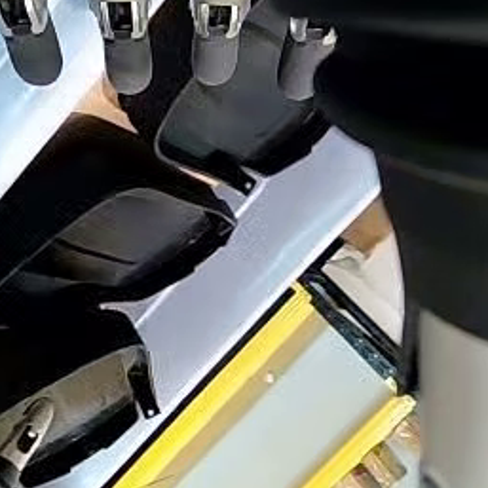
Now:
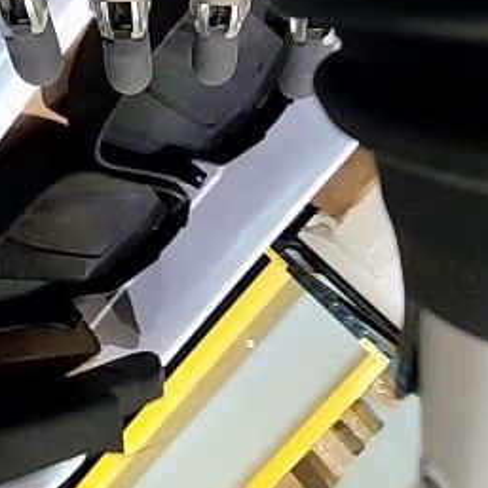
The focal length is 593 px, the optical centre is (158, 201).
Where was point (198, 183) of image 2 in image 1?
[246, 190]
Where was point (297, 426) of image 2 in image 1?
[316, 467]
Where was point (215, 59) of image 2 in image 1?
on the gripper
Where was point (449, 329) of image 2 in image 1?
on the gripper
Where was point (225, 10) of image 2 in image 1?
on the gripper
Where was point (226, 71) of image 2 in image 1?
on the gripper
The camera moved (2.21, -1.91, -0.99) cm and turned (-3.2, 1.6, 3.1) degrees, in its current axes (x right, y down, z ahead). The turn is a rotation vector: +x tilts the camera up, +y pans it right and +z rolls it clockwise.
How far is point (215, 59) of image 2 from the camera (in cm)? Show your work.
In image 1: it moves with the camera, so can't triangulate
Estimated depth ≈ 17.7 cm
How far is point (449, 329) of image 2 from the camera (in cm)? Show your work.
In image 1: it moves with the camera, so can't triangulate
Estimated depth ≈ 6.6 cm
